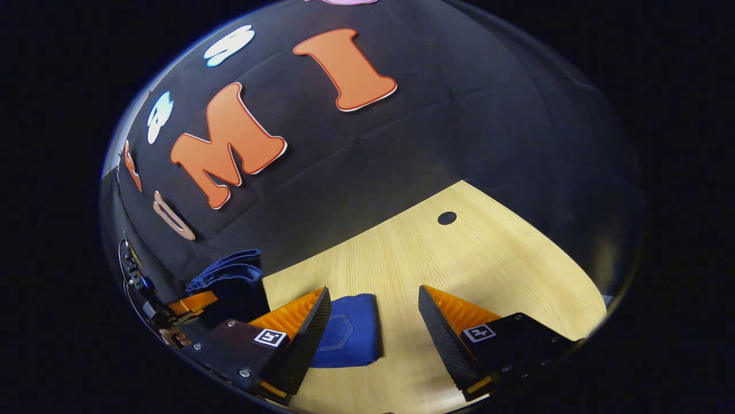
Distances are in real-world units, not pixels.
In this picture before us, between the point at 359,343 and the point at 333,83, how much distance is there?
631 millimetres

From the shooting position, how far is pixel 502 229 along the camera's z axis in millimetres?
328

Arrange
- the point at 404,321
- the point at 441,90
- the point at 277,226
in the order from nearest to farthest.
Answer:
the point at 404,321
the point at 441,90
the point at 277,226

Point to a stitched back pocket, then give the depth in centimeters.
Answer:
(336, 339), 27.3 centimeters

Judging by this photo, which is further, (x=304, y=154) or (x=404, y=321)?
(x=304, y=154)

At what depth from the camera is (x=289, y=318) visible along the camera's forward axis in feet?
0.30

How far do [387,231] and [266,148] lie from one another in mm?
443

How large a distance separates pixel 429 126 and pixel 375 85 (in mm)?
197

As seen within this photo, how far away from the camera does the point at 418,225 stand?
1.671ft

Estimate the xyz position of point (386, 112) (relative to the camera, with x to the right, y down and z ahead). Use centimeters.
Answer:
(4.7, -28.8, 41.1)

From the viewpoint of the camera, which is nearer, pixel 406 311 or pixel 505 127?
pixel 406 311

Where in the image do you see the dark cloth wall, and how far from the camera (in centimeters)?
(459, 115), 43.6 centimeters

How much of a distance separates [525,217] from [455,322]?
763 millimetres

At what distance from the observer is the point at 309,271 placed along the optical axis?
607 millimetres

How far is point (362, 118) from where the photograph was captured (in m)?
0.41

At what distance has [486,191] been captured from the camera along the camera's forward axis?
1.897ft

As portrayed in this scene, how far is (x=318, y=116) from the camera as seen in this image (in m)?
0.39

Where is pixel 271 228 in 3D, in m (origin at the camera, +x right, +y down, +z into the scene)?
(-0.332, 0.065, 0.564)

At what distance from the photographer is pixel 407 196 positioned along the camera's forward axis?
0.57 metres
